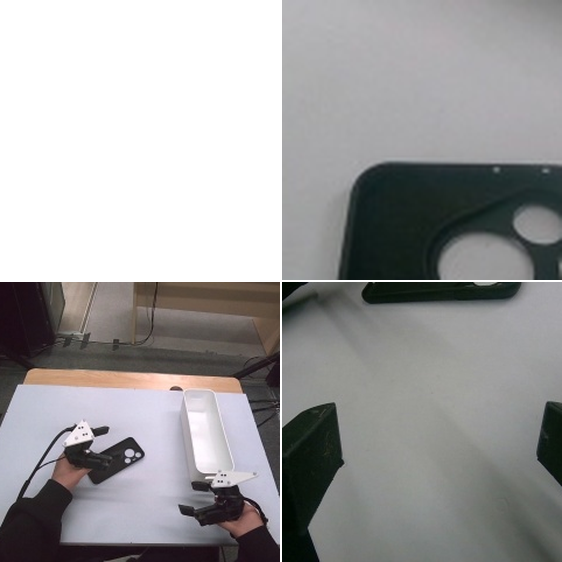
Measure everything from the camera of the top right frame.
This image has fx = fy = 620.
Seen from the camera, the spot at [549, 219] lies at a depth of 20.4 cm.
The range from the camera to the spot at [334, 250] is 19.6 cm.
Of the spot at [520, 253] and the spot at [430, 38], the camera is farther from the spot at [430, 38].
Going straight from the spot at [430, 38] to the spot at [515, 58] covers 4.0 cm.
